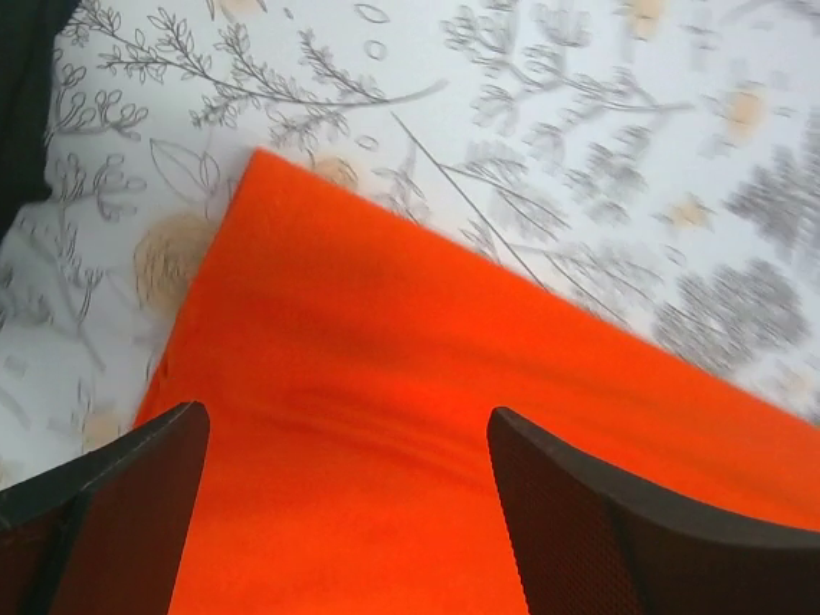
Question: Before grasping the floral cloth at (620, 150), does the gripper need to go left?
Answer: No.

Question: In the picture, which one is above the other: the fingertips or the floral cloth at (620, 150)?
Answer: The floral cloth at (620, 150).

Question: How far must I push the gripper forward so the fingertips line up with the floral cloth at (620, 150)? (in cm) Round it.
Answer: Roughly 11 cm.

